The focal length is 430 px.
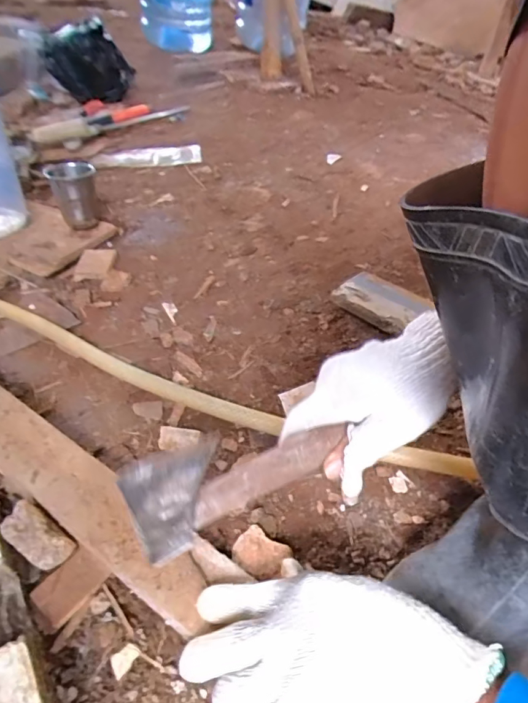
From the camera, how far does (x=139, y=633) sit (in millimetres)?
327

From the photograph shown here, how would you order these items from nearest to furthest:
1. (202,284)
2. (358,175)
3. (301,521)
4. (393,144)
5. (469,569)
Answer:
(469,569), (301,521), (202,284), (358,175), (393,144)

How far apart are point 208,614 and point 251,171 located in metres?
0.827

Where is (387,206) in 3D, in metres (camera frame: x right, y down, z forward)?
(0.238, -0.280, 0.822)

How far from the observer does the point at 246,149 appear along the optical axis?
0.990 meters

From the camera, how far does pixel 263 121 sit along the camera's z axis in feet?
3.618

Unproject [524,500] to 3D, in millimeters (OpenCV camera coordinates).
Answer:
(142, 82, 233)

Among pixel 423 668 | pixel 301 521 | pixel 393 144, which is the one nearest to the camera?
pixel 423 668

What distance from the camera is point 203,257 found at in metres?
0.696

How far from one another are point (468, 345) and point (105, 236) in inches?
25.78

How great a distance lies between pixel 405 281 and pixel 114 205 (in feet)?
1.812

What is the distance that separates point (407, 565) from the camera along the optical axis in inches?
13.37

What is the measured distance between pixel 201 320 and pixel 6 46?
1437 mm

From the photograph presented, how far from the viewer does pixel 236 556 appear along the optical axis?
35.7cm

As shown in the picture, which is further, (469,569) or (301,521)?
(301,521)

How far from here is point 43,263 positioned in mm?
668

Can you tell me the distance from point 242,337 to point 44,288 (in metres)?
0.322

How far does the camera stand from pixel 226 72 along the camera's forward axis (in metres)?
1.352

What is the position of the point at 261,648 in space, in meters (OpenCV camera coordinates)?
(-0.001, 0.180, 0.259)

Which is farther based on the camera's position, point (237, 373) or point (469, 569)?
point (237, 373)

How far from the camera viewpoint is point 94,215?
759mm

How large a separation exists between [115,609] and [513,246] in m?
0.370

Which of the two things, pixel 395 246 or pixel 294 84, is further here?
pixel 294 84
